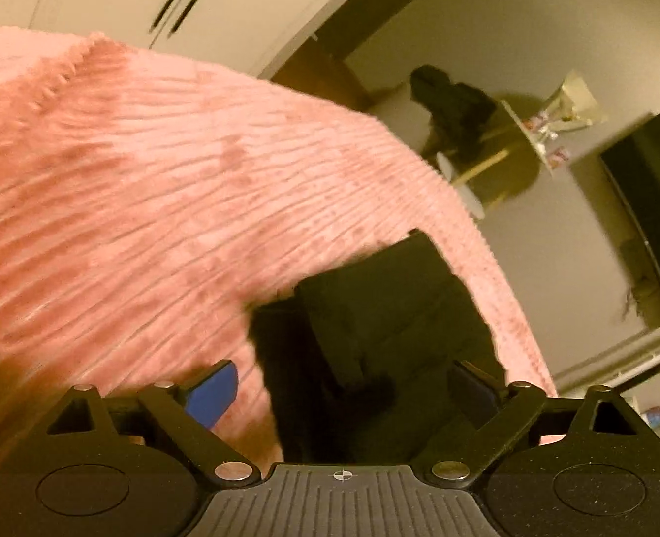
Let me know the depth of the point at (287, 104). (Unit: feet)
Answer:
I'd say 1.2 feet.
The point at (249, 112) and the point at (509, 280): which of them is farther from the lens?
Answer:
The point at (509, 280).
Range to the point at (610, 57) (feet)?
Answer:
Depth: 4.0 feet.
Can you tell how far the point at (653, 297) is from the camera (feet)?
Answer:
I'd say 4.3 feet.
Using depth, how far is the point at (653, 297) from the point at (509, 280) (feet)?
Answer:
roughly 2.7 feet
